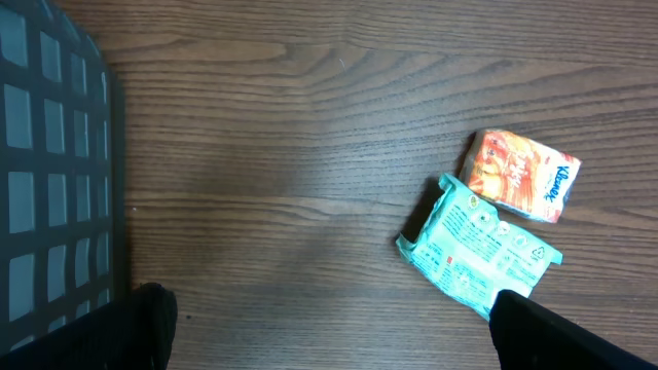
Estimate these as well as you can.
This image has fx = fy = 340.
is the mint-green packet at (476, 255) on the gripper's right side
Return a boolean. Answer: True
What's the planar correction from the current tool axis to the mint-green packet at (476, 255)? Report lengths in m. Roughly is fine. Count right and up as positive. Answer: 0.11, -0.08
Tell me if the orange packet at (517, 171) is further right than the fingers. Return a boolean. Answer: True
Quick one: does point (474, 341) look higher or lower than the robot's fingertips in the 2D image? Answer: Lower
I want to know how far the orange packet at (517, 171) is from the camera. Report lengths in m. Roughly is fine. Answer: 0.25
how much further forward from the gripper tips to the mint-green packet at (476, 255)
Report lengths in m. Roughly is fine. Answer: 0.13
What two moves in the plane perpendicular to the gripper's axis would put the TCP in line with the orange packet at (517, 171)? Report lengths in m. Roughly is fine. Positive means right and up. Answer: 0.14, -0.03
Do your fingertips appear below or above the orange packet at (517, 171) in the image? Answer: Below
